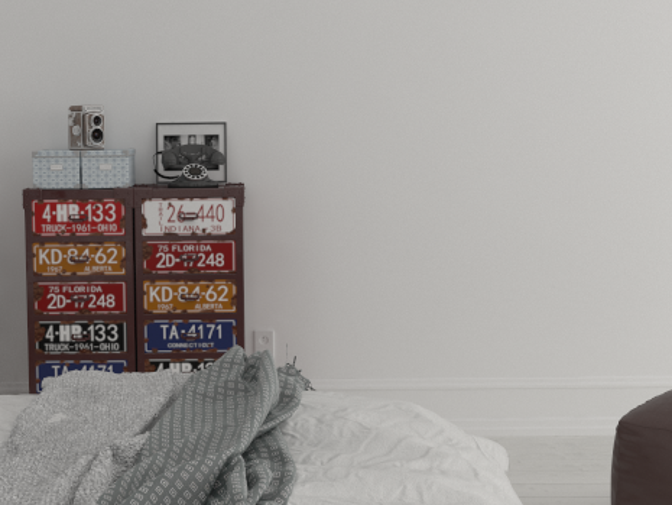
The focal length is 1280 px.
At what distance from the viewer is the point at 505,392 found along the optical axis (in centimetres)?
476

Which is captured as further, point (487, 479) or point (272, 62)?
point (272, 62)

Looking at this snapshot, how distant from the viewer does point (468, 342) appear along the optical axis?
474 cm

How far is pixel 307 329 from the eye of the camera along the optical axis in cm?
469

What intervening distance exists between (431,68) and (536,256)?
0.78 metres

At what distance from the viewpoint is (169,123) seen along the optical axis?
4.58 meters

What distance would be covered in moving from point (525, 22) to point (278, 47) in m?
0.89

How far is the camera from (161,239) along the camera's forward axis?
4.35 m

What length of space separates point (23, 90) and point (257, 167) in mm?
891

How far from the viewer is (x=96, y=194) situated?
4317mm

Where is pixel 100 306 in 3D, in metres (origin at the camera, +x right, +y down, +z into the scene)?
(-0.81, 0.18, 4.36)

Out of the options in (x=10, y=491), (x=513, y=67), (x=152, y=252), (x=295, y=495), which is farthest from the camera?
(x=513, y=67)

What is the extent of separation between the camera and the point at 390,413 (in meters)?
2.81

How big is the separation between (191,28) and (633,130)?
1630mm

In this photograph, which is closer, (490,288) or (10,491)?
(10,491)

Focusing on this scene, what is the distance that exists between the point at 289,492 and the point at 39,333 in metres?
2.38

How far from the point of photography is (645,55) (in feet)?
15.3

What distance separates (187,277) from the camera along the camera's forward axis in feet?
14.3

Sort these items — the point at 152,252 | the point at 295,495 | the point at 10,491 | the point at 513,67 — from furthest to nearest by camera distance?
1. the point at 513,67
2. the point at 152,252
3. the point at 295,495
4. the point at 10,491

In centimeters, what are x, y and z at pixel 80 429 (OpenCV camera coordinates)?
(-48, 33, 237)

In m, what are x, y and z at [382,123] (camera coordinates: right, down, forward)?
(0.16, -0.46, 4.64)

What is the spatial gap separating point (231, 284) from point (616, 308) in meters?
1.42
